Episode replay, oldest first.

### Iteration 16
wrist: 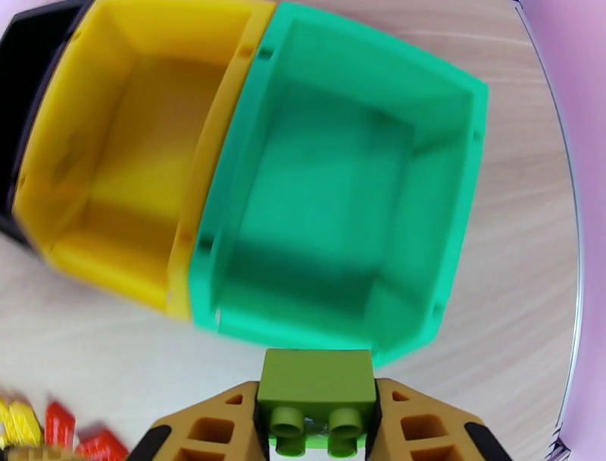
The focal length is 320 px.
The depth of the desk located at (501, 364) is 24.0 centimetres.
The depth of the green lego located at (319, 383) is 7.9 centimetres.

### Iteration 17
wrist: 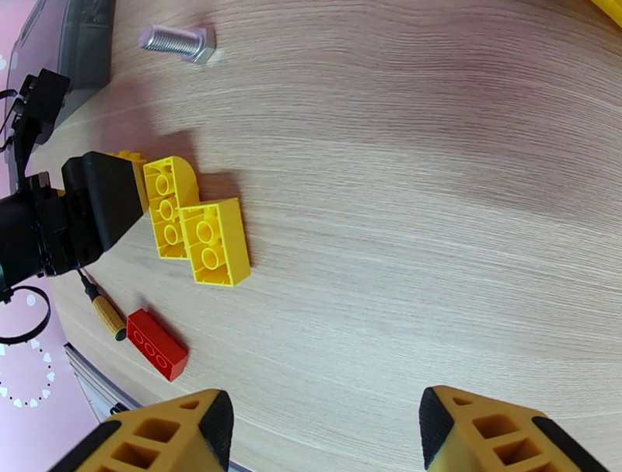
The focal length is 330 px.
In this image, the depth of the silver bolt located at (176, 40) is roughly 14.2 centimetres.
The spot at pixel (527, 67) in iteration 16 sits 22.5 centimetres from the camera.
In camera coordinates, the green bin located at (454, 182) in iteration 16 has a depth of 14.8 centimetres.
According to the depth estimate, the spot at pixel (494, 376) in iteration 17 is 15.7 centimetres from the camera.
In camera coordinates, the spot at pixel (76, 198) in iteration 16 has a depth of 17.3 centimetres.
